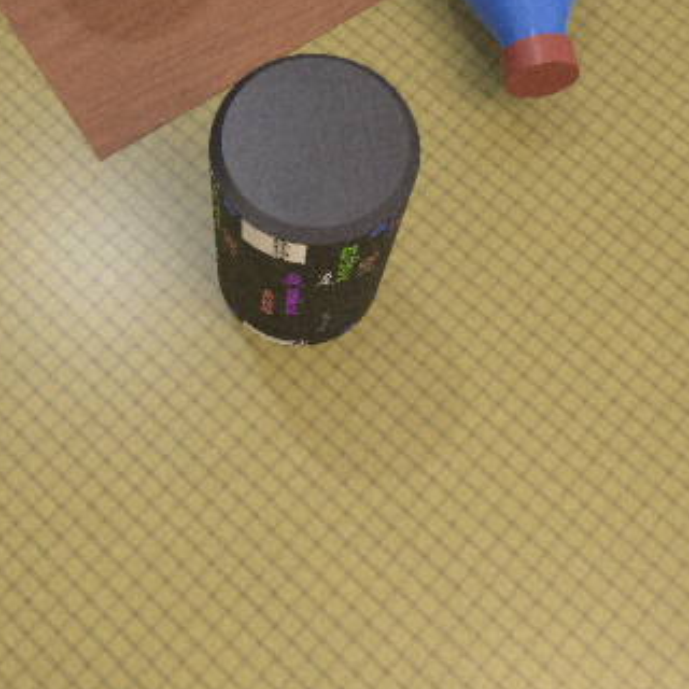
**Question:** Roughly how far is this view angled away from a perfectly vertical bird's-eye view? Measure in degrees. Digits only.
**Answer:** 16

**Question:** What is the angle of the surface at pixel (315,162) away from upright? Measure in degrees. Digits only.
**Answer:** 90

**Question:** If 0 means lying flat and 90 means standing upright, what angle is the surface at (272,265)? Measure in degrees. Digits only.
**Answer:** 90

